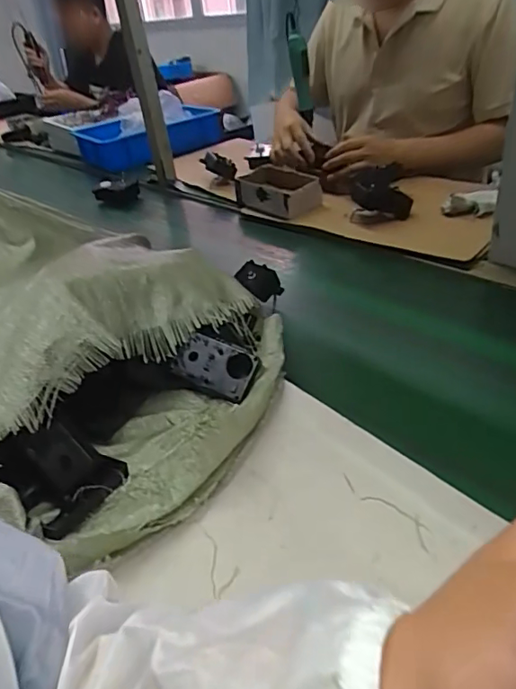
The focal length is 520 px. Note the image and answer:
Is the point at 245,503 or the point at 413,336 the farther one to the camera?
the point at 413,336

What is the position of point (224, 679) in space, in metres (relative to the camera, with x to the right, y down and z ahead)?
(-0.014, 0.137, 0.211)

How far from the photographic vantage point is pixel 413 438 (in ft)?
1.99

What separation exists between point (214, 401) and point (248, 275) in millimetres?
249

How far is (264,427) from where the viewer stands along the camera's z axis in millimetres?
572

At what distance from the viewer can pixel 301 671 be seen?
0.20m

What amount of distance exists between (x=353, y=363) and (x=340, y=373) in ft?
0.08

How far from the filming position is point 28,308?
55.0cm

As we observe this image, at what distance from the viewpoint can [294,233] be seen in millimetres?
1050

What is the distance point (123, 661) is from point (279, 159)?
3.615 ft

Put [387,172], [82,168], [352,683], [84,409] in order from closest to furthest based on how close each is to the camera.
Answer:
[352,683]
[84,409]
[387,172]
[82,168]

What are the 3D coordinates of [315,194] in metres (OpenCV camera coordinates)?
(0.119, -0.313, 1.076)

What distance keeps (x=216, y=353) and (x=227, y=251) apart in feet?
1.68

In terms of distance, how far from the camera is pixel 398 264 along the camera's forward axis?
2.910ft

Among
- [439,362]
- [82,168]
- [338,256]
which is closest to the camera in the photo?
[439,362]

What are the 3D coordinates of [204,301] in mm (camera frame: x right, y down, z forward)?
(-67, -54, 646)

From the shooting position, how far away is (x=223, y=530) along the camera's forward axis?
1.608 feet

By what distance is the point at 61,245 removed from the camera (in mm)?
779

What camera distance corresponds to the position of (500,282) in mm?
805

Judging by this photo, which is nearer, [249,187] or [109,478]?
[109,478]

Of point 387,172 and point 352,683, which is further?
point 387,172

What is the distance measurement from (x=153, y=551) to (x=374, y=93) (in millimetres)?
1279

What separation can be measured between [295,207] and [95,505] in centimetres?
73.7
